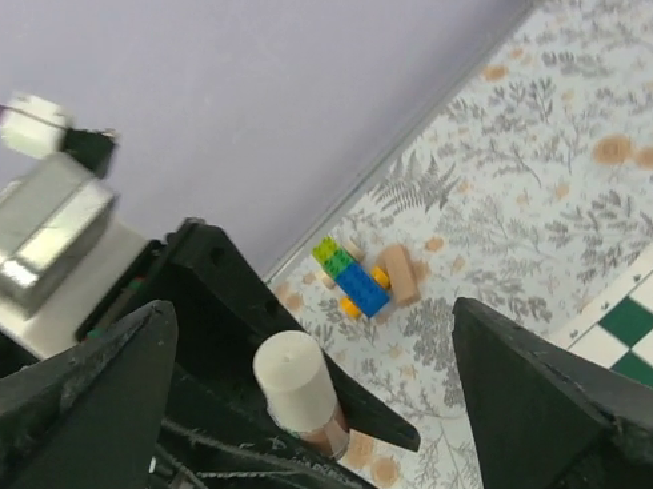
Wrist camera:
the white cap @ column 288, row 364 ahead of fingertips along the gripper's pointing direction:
1.0 centimeters.
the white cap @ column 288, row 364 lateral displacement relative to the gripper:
0.8 centimeters left.
